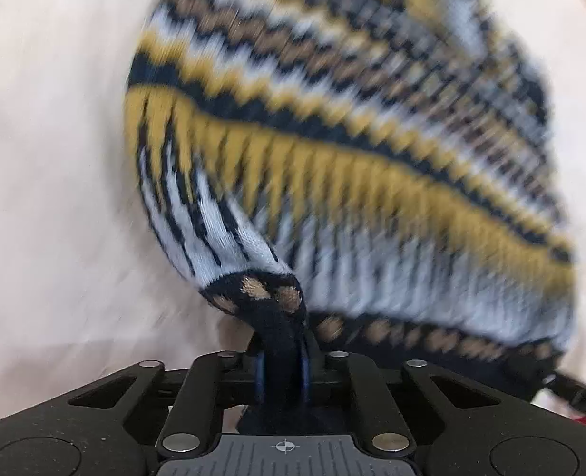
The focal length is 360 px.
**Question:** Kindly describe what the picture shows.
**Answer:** A black gripper at the bottom of the view pinches a knitted textile in navy, mustard yellow, pale grey-blue and brown, which lies on a whitish surface.

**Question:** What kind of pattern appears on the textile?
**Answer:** Multicoloured stripes, zigzags and spots

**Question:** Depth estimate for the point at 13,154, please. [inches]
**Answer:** 4.5 inches

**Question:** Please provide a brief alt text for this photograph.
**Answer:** A robotic gripper grasps the edge of a patterned knitted fabric on a pale surface.

